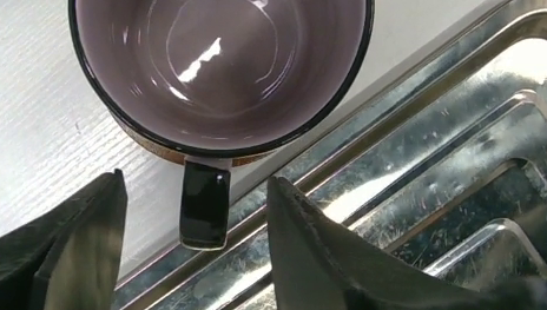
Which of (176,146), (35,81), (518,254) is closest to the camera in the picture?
(176,146)

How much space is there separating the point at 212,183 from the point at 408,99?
0.400 feet

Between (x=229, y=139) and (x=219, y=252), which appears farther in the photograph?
(x=219, y=252)

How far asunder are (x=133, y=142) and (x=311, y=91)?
0.358ft

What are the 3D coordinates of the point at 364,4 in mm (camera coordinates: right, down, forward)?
(26, -43, 148)

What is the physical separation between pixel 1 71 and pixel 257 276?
15.6cm

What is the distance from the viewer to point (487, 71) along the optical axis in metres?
0.252

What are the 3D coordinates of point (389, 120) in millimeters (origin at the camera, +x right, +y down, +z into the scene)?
(53, -16, 246)

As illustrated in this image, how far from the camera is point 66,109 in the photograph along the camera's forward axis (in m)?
0.232

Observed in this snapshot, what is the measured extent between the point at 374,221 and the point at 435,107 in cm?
6.1

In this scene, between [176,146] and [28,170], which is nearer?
[176,146]

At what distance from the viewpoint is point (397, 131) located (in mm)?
250

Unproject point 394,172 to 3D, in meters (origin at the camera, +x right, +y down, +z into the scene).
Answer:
(0.056, 0.008, 0.252)

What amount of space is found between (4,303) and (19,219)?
195 mm

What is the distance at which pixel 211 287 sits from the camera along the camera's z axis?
24.8 cm

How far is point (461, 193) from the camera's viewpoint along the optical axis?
0.257m

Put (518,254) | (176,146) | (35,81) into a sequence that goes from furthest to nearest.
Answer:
(518,254), (35,81), (176,146)

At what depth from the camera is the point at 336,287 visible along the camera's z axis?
2.86 inches

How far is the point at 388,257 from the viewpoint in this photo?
93mm

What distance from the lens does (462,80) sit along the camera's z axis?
0.251 meters

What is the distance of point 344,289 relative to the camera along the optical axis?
71 millimetres

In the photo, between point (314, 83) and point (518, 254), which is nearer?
point (314, 83)

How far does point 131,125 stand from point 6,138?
0.397 feet
